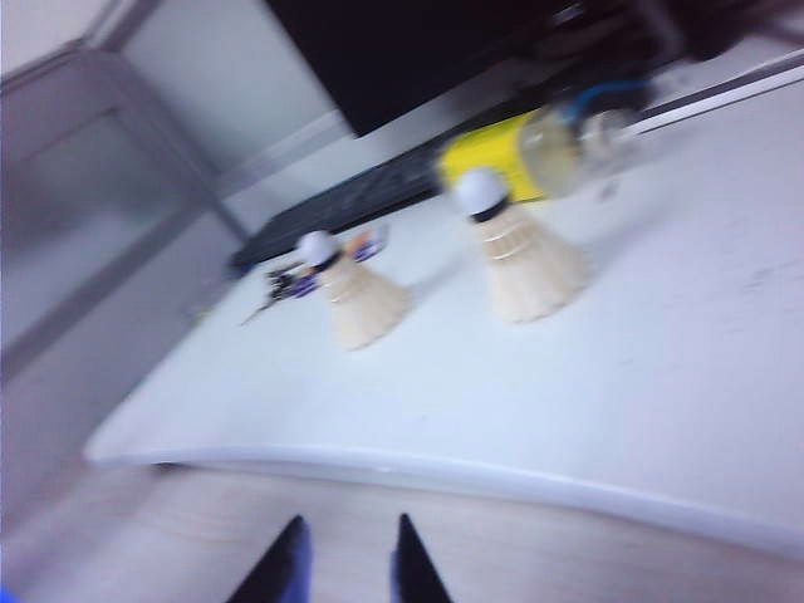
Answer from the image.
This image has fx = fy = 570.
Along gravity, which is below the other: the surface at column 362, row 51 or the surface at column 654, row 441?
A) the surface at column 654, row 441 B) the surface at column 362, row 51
A) the surface at column 654, row 441
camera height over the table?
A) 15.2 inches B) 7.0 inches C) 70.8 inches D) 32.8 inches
B) 7.0 inches
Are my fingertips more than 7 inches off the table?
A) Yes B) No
B) No
